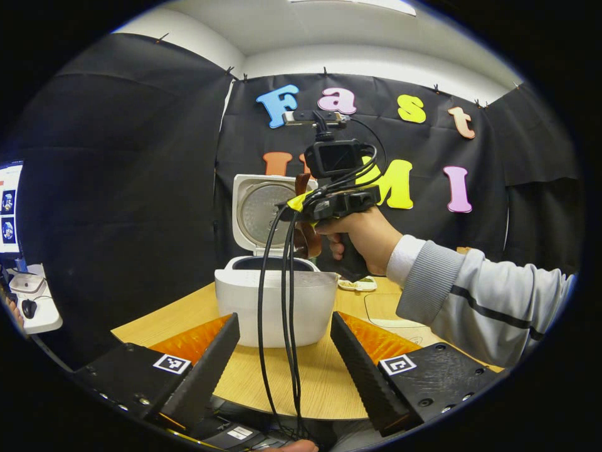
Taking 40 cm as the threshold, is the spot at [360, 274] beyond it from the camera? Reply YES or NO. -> NO
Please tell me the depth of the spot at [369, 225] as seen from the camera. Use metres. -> 0.246 m
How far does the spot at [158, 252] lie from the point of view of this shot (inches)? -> 28.0 in
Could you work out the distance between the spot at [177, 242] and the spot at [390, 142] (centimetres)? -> 120.1 cm
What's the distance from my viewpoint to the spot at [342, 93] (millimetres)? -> 915 mm
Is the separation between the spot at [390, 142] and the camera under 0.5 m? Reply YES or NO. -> NO
